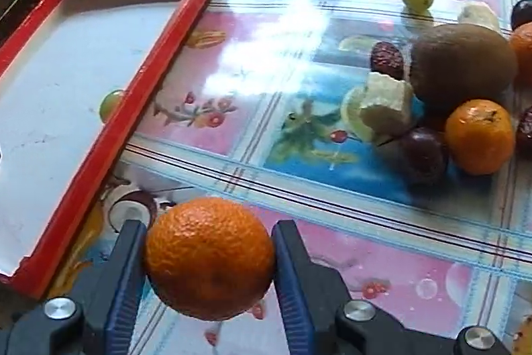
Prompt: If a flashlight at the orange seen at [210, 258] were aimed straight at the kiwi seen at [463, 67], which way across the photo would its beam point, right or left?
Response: Right.

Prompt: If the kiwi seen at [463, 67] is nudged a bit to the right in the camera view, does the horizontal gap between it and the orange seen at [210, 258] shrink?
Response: No.

